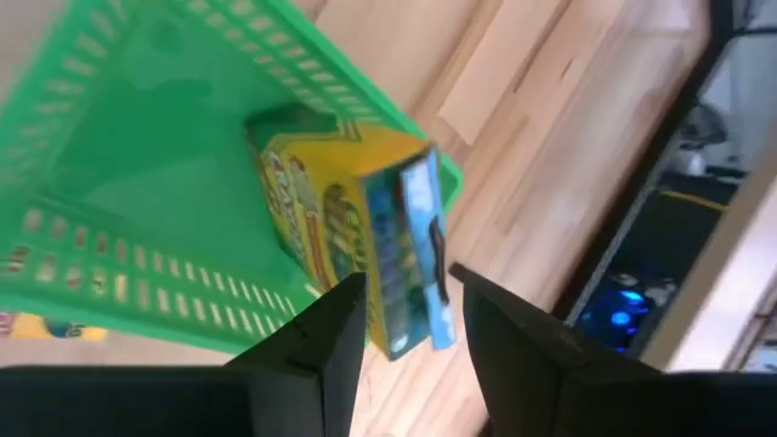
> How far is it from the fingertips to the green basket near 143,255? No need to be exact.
5 in
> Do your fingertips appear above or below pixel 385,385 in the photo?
above
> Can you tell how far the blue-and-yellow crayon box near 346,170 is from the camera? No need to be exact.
4 in
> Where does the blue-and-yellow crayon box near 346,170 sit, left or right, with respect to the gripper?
left
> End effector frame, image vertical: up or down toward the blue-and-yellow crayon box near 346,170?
up
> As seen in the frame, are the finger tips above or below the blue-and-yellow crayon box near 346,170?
below
